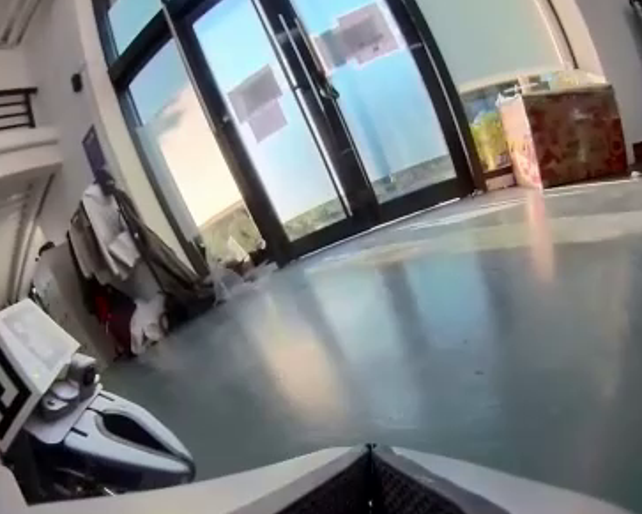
[INFO] point (x=156, y=331) distance from viewpoint: 2426 mm.
[INFO] distance camera to point (x=292, y=311): 1059 mm.
[INFO] point (x=384, y=175) camera range: 2212 mm.
[INFO] point (x=241, y=414) depth from viewpoint: 532 mm.
